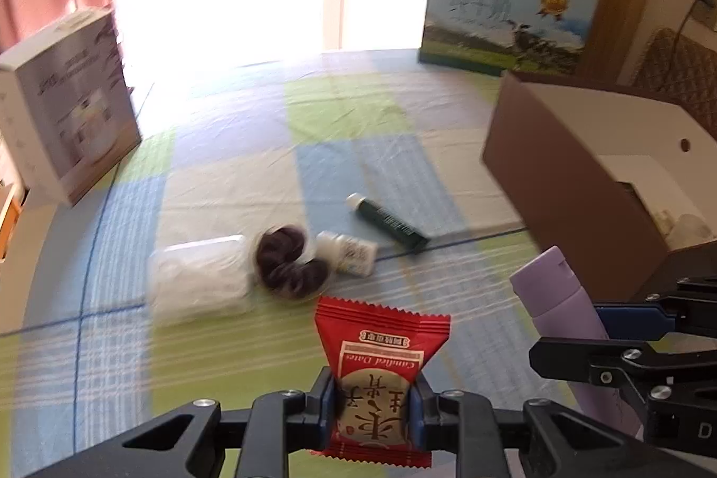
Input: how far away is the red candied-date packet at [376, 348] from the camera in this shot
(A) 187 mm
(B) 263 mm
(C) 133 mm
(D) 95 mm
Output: C
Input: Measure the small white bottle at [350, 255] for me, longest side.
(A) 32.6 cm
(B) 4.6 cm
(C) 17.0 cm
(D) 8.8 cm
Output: B
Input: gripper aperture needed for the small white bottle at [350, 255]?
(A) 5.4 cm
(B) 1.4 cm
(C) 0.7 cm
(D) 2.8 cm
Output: D
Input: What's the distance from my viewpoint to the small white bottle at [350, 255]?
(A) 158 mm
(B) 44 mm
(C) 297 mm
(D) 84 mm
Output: C
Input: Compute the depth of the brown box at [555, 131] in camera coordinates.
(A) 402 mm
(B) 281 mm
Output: B
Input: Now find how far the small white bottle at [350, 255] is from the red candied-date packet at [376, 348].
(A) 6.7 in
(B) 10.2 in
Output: A
